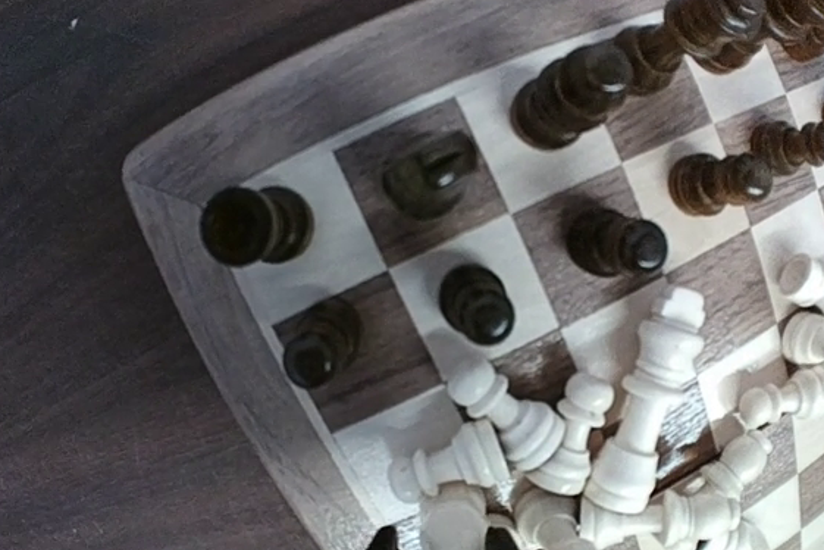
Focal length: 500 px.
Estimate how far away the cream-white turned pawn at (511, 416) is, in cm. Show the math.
Actual span ≈ 3.0 cm
Edge pixels: (458, 362), (551, 456)
Apparent span = sqrt((551 - 458)^2 + (456 - 362)^2) = 132 px
Distance from the camera = focal length * actual span / apparent span = 500 * 3.0 / 132 = 11.4 cm
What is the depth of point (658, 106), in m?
0.110
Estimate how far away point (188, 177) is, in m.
0.105
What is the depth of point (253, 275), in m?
0.110
